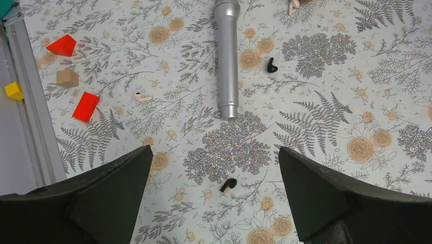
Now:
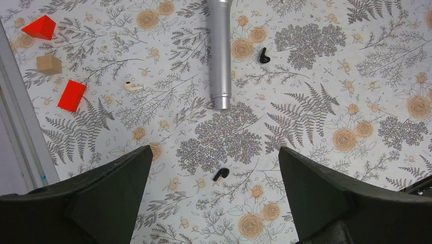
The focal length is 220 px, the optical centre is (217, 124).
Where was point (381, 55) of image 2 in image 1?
[395, 62]
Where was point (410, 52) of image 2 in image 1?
[427, 57]
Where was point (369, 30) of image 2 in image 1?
[380, 37]
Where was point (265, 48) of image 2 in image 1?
[272, 58]
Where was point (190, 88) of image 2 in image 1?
[198, 98]
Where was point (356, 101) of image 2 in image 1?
[370, 109]
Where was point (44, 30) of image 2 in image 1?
[65, 48]
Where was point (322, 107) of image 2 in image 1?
[333, 115]
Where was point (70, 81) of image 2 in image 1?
[85, 93]
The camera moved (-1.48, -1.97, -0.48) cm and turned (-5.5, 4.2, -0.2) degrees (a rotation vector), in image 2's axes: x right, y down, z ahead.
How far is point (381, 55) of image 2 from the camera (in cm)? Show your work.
In image 1: (395, 62)
Lens distortion: small
Without the rotation = (395, 62) rotated by (5.5, -4.2, 0.2) degrees = (375, 43)
Parallax in y = 43 − 55 = -12 px
Pixels from centre = 43 − 124 = -81 px
Depth = (focal length × move down − pixels from centre × move ahead) / parallax = (220 × (-1.97) − (-81) × (-0.48)) / (-12) = (-433.4 − 38.88) / (-12) = -472.28 / (-12) = 39.4 cm
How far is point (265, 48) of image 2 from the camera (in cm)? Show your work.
In image 1: (272, 58)
Lens distortion: small
Without the rotation = (272, 58) rotated by (5.5, -4.2, 0.2) degrees = (257, 36)
Parallax in y = 36 − 48 = -12 px
Pixels from centre = 36 − 124 = -88 px
Depth = (focal length × move down − pixels from centre × move ahead) / parallax = (220 × (-1.97) − (-88) × (-0.48)) / (-12) = (-433.4 − 42.24) / (-12) = -475.64 / (-12) = 39.6 cm
